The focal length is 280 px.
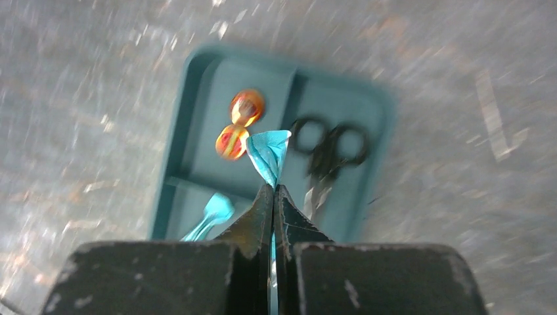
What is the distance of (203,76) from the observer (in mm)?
229

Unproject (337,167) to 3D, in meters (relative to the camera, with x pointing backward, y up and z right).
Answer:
(-0.224, -0.007, 0.048)

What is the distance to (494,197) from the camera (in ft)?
0.720

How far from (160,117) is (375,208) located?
19.4 cm

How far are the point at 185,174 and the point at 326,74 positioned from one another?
0.140 metres

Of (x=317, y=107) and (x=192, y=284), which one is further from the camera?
(x=317, y=107)

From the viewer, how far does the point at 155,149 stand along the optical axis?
0.243m

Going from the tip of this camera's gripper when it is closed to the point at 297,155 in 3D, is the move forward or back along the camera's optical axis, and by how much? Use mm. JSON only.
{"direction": "forward", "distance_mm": 81}

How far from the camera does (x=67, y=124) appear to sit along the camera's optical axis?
0.817 ft

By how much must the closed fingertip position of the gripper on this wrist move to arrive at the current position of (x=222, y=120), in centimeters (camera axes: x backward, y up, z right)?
(-8.5, 4.8, -4.3)

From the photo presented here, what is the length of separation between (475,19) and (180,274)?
262mm

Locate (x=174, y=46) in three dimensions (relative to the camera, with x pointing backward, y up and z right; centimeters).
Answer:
(-23.2, 9.2, -8.4)

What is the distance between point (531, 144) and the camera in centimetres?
21.3

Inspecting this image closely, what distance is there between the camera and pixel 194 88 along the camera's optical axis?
223 millimetres

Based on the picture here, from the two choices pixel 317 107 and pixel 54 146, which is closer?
pixel 317 107

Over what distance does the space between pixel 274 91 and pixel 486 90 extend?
16.0cm

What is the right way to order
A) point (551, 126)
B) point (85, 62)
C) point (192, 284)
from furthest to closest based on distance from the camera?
point (85, 62) → point (551, 126) → point (192, 284)

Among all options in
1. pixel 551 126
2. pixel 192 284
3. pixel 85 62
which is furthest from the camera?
pixel 85 62

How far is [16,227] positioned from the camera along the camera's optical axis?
266 millimetres

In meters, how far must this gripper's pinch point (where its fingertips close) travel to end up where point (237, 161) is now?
0.094

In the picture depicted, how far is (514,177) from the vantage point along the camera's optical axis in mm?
216

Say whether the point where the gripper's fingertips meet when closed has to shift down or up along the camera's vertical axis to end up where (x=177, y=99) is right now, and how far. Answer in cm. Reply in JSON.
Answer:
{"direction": "up", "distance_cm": 6.0}

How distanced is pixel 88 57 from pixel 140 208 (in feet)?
0.450

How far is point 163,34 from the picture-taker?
232 mm

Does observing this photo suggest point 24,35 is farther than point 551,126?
Yes

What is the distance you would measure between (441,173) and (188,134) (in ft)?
0.671

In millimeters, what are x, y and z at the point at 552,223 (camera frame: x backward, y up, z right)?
(-217, -50, 212)
